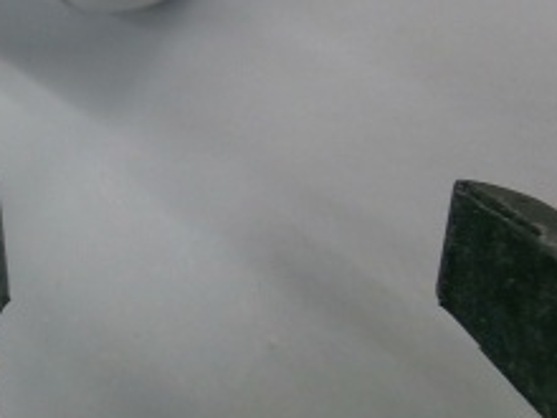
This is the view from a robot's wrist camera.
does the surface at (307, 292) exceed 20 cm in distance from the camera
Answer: No
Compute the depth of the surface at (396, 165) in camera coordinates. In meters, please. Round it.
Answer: 0.16 m
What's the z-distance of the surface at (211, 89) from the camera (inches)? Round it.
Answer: 6 in
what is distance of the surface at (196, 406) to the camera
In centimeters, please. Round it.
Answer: 14 cm
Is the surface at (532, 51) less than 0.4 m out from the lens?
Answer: Yes
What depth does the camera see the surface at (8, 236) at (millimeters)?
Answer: 153 mm
